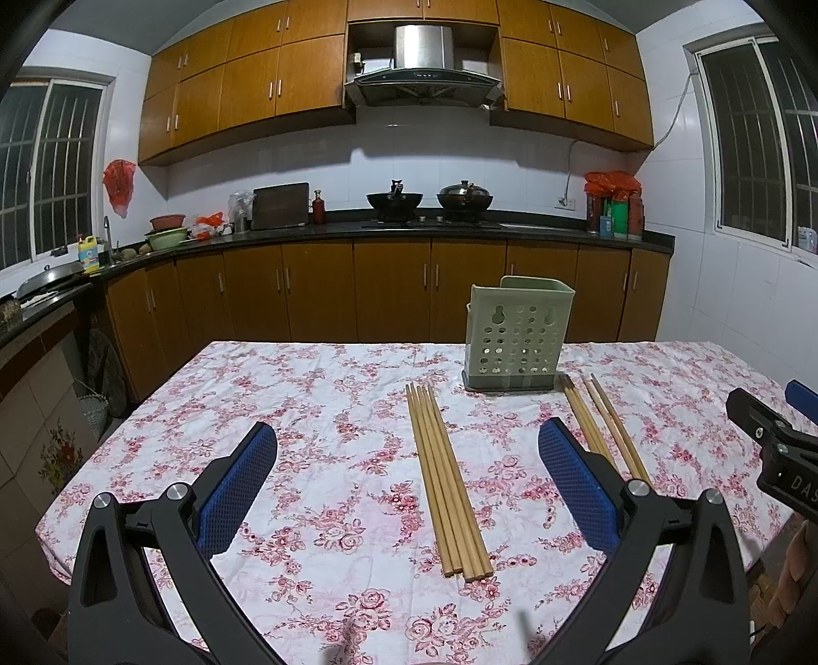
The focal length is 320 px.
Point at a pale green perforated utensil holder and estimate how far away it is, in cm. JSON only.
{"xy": [518, 322], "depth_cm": 37.2}
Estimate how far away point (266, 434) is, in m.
0.105
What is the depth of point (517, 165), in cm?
182.6
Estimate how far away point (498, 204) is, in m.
1.923
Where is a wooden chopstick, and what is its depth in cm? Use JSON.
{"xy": [486, 571], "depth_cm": 17.3}
